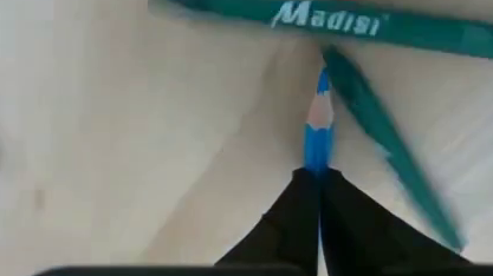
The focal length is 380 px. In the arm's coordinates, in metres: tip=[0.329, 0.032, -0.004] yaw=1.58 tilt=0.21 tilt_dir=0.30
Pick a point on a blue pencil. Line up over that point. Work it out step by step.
Blue pencil: pixel (315, 131)
Going straight down, the gripper lands at: (316, 177)
Offset right in the picture ≈ -0.002 m
Offset up in the picture ≈ 0.020 m
Picture right, in the arm's axes = (cos(yaw), sin(yaw)) = (cos(1.58), sin(1.58)) = (-0.009, 1.000)
Picture up, in the arm's axes = (-sin(yaw), cos(yaw)) = (-1.000, -0.009)
Move = offset right * picture right + offset up * picture up = -0.002 * (-0.009, 1.000) + 0.020 * (-1.000, -0.009) = (-0.020, -0.002) m
New position = tip + move = (0.329, 0.032) + (-0.020, -0.002) = (0.309, 0.030) m
Distance to move = sqrt((-0.020)^2 + (-0.002)^2) = 0.02010 m
Already lined up (within 0.02 m)? 0.02010 >= 0.02, so no
